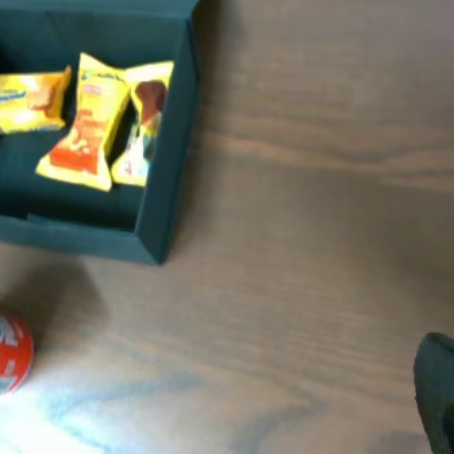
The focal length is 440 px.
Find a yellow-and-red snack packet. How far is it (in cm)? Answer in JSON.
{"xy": [147, 77], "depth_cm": 37.2}
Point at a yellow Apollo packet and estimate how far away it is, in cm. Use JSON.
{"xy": [72, 164], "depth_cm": 36.1}
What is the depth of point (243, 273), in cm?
34.0
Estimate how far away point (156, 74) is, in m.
0.371
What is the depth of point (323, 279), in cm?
33.3
